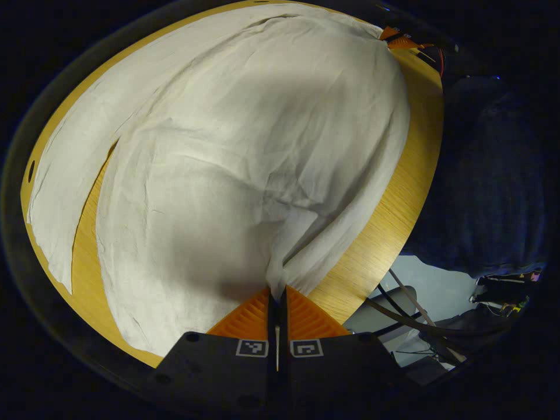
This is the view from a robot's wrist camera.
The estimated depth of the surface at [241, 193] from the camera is 13.7 cm.
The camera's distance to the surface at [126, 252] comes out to 12.7 cm.
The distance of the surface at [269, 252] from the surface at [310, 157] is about 8.8 cm.
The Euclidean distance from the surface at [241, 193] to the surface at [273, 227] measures 3.7 cm.
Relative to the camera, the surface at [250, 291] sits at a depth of 13.5 cm.
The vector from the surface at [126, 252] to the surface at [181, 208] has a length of 8.1 cm.
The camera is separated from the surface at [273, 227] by 13.7 cm.
